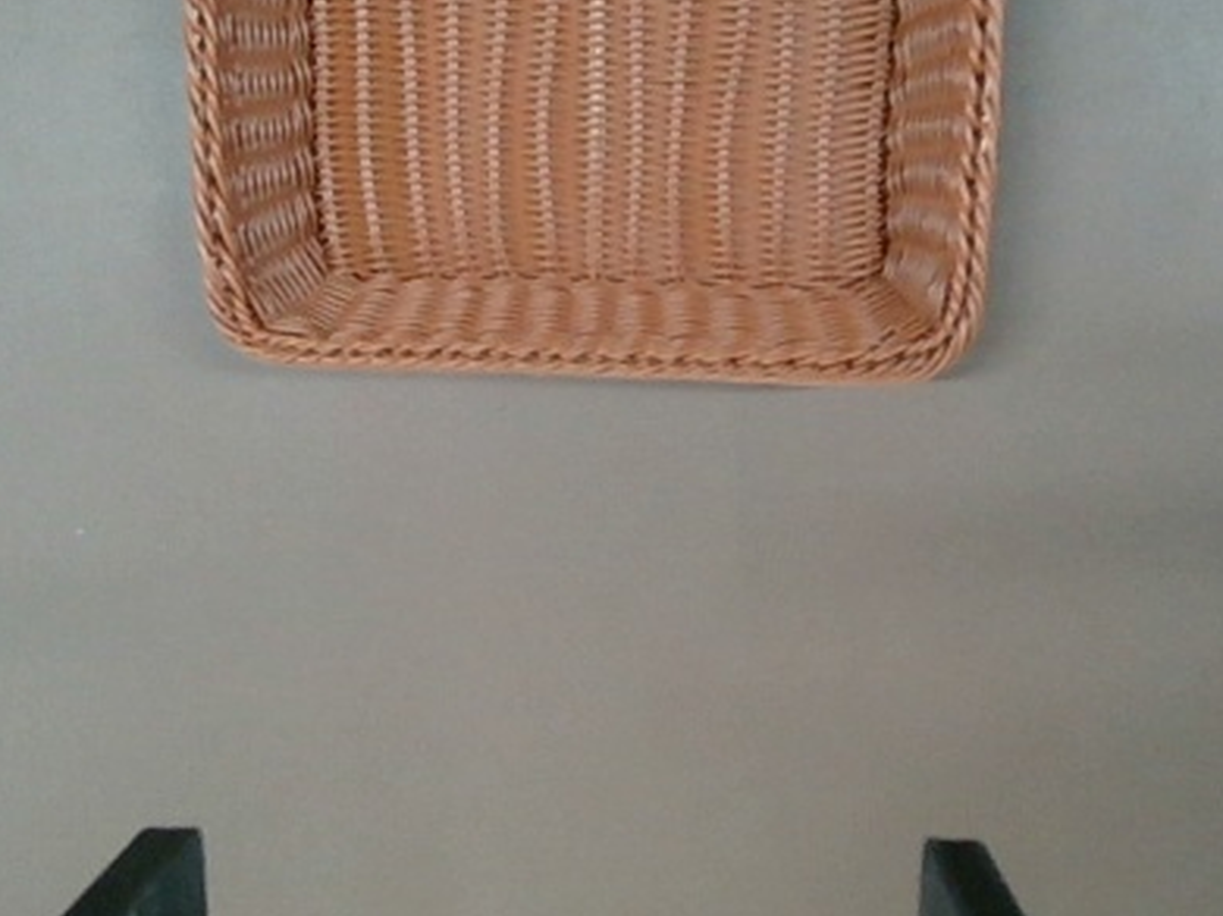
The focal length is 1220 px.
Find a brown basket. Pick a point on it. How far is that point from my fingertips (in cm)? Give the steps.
Where the fingertips would meet: pixel (567, 906), depth ≈ 16.4 cm
Brown basket: pixel (587, 73), depth ≈ 56.8 cm
Forward = object depth - fingertip depth = 56.8 - 16.4 = 40.4 cm
Right of the fingertips ≈ -1.6 cm
Down from the fingertips ≈ -23.7 cm
Total distance = √(forward² + right² + down²) = √(40.4² + (-1.6)² + (-23.7)²) = 46.9 cm
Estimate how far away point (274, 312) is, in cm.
55.7
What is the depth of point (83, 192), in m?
0.603
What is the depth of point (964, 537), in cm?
60.1
